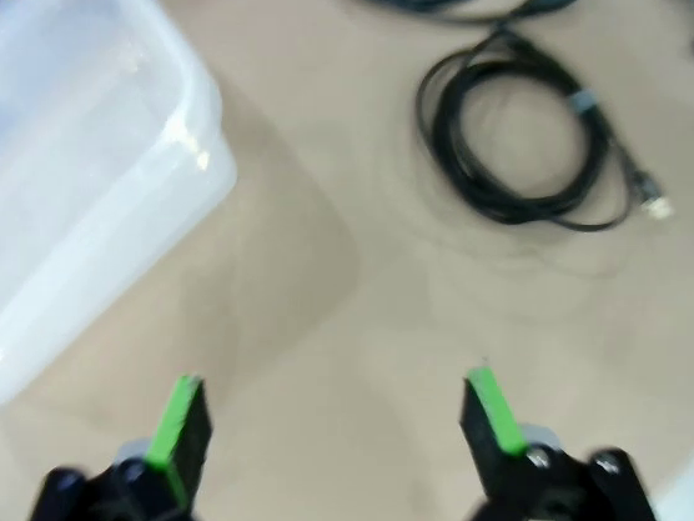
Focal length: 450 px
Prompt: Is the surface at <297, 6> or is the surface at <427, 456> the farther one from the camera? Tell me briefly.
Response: Farther: the surface at <297, 6>

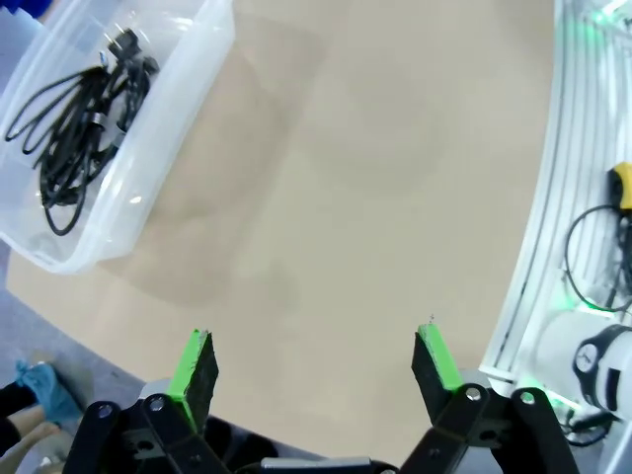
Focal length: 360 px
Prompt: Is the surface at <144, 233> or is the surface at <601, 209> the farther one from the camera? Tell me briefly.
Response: Farther: the surface at <601, 209>

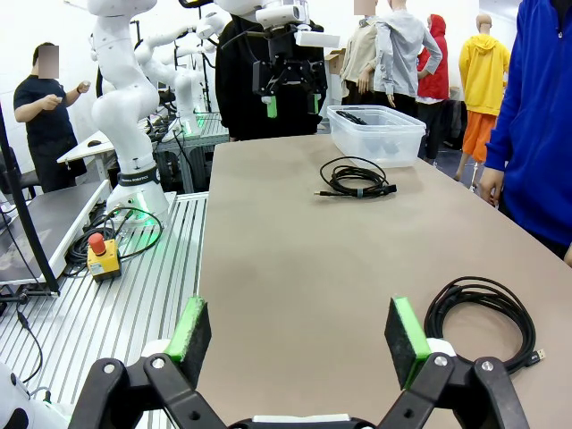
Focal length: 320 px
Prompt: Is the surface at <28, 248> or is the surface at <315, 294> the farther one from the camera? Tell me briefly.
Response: Farther: the surface at <28, 248>

